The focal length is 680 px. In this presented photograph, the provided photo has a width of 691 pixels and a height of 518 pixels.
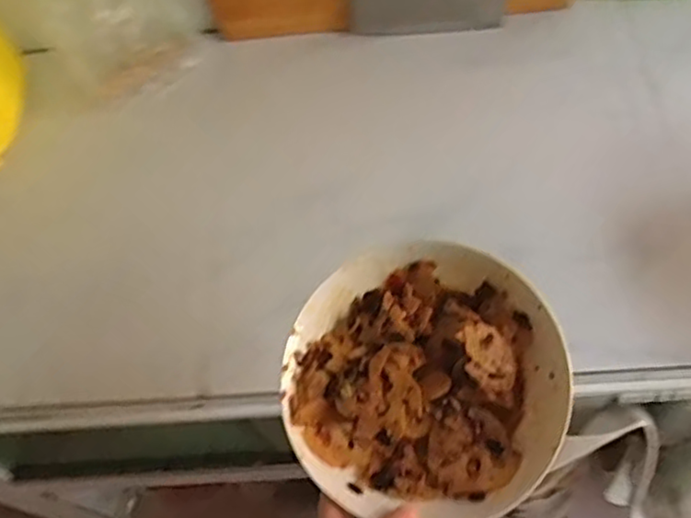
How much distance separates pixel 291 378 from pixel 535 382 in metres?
0.160

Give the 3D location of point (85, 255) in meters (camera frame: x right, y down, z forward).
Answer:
(-0.288, -0.005, 0.751)

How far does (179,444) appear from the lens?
99.1 centimetres

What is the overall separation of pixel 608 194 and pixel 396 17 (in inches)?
13.16

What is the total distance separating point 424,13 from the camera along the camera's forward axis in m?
0.812

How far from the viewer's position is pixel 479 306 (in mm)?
460

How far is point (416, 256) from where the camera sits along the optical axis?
1.553 feet

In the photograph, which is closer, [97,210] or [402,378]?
[402,378]

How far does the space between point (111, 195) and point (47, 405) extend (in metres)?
0.233

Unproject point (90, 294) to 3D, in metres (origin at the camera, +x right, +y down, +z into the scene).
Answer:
(-0.275, 0.038, 0.734)

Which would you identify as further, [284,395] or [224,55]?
[224,55]

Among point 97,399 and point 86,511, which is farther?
point 86,511

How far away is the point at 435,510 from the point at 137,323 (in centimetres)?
40.9

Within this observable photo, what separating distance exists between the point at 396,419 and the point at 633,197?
0.401 m

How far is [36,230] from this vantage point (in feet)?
2.558

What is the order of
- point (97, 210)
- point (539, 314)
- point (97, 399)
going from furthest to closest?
point (97, 210) → point (97, 399) → point (539, 314)

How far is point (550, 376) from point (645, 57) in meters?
0.506

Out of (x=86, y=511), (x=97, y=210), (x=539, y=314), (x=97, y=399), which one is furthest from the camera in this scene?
(x=86, y=511)

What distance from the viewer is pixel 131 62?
33.10 inches

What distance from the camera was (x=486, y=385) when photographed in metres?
0.437

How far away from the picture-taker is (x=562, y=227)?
0.682 meters

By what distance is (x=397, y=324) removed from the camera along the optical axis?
18.18 inches

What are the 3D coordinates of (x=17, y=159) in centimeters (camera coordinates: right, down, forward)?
(-39.2, -11.9, 80.6)
